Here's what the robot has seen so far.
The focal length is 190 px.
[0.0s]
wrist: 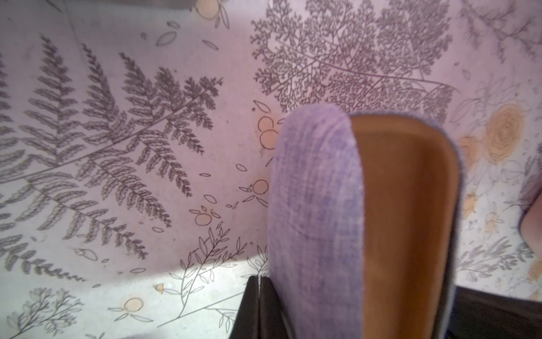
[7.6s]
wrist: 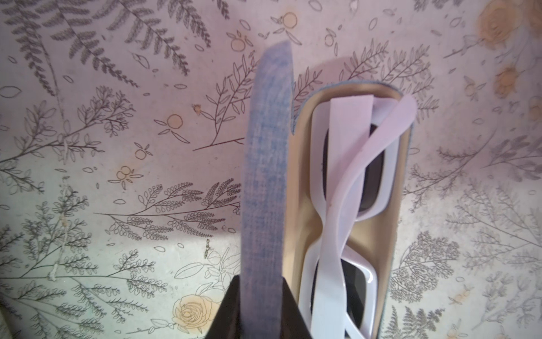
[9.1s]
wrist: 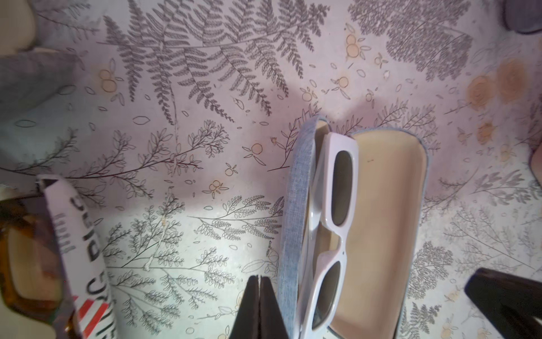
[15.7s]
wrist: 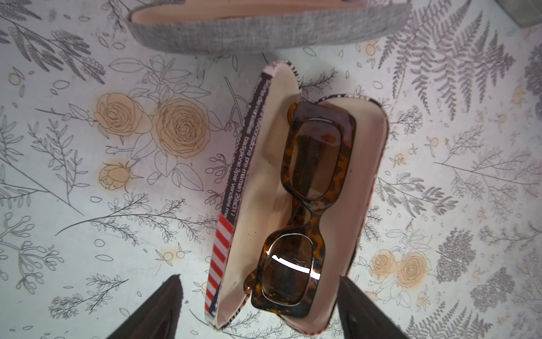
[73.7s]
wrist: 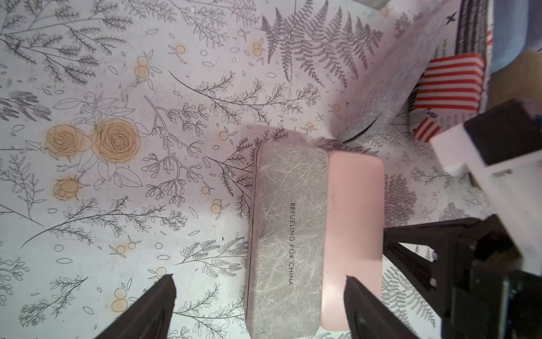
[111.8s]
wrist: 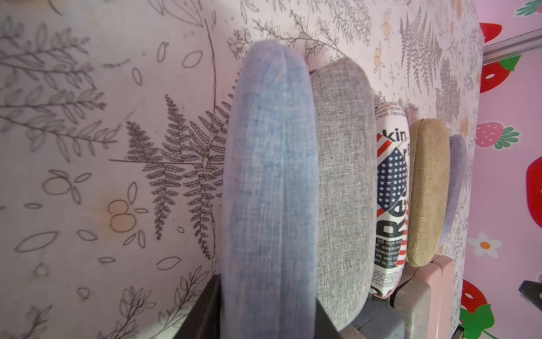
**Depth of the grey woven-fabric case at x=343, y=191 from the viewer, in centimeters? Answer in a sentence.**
The camera is separated from the grey woven-fabric case at x=343, y=191 by 11 cm.

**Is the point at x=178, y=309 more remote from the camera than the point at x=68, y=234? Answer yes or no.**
Yes

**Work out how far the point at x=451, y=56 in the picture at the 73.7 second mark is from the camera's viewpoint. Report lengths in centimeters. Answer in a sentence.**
Measured from the camera, the point at x=451, y=56 in the picture at the 73.7 second mark is 20 cm away.

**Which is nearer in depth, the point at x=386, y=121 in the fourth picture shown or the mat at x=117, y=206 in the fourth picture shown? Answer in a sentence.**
Of the mat at x=117, y=206 in the fourth picture shown and the point at x=386, y=121 in the fourth picture shown, the one nearer the lens is the point at x=386, y=121 in the fourth picture shown.

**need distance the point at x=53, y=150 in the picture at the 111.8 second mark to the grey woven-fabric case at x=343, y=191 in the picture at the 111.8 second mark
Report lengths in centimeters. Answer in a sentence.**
Taking depth into account, the point at x=53, y=150 in the picture at the 111.8 second mark and the grey woven-fabric case at x=343, y=191 in the picture at the 111.8 second mark are 13 cm apart.

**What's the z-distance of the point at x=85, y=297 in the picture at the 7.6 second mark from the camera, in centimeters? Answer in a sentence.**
The camera is separated from the point at x=85, y=297 in the picture at the 7.6 second mark by 12 cm.

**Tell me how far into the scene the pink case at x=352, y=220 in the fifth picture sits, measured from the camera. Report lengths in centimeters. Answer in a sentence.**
The pink case at x=352, y=220 in the fifth picture has a depth from the camera of 19 cm.

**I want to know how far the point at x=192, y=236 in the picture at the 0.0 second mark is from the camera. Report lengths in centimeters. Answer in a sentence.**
The point at x=192, y=236 in the picture at the 0.0 second mark is at a depth of 10 cm.

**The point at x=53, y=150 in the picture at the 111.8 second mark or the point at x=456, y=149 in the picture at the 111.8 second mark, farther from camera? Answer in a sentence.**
In terms of distance to the camera, between the point at x=53, y=150 in the picture at the 111.8 second mark and the point at x=456, y=149 in the picture at the 111.8 second mark the larger belongs to the point at x=456, y=149 in the picture at the 111.8 second mark.

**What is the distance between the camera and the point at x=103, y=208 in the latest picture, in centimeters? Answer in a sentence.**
The scene depth at the point at x=103, y=208 in the latest picture is 8 cm.

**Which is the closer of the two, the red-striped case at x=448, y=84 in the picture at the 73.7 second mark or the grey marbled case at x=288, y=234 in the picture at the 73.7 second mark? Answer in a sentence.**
When the red-striped case at x=448, y=84 in the picture at the 73.7 second mark and the grey marbled case at x=288, y=234 in the picture at the 73.7 second mark are compared by distance to the camera, the closer is the grey marbled case.

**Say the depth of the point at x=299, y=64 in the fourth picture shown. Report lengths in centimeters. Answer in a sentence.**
The distance between the camera and the point at x=299, y=64 in the fourth picture shown comes out to 15 cm.

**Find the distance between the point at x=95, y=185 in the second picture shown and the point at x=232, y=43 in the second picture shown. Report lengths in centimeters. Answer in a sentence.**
Measured point to point, the point at x=95, y=185 in the second picture shown and the point at x=232, y=43 in the second picture shown are 11 cm apart.

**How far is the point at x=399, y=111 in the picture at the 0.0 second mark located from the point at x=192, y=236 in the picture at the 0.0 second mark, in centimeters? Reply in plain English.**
Straight-line distance, the point at x=399, y=111 in the picture at the 0.0 second mark to the point at x=192, y=236 in the picture at the 0.0 second mark: 14 cm.

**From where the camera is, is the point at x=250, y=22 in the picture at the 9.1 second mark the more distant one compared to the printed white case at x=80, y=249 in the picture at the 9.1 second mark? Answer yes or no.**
Yes

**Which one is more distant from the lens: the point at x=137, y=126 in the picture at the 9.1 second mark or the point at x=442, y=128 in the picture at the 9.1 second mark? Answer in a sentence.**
Of the point at x=137, y=126 in the picture at the 9.1 second mark and the point at x=442, y=128 in the picture at the 9.1 second mark, the more distant from the viewpoint is the point at x=442, y=128 in the picture at the 9.1 second mark.

